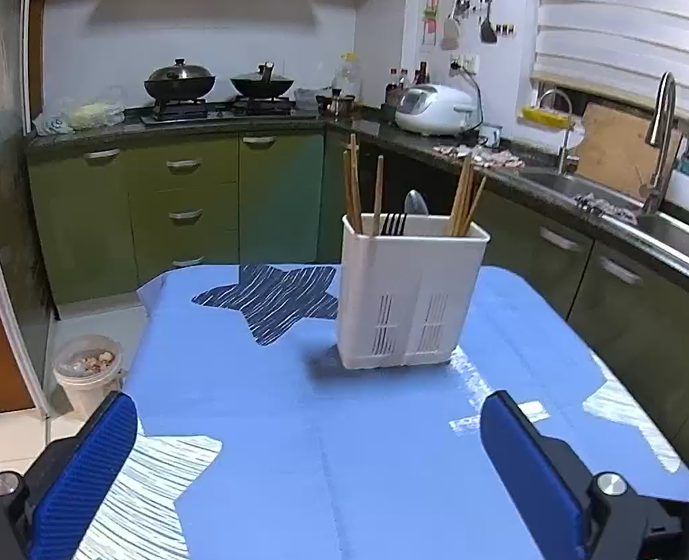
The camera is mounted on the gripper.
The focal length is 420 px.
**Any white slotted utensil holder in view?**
yep

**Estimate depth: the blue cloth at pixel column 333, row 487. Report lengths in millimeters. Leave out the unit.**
311

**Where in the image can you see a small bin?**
column 88, row 371

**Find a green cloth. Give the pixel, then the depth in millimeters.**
no green cloth in view

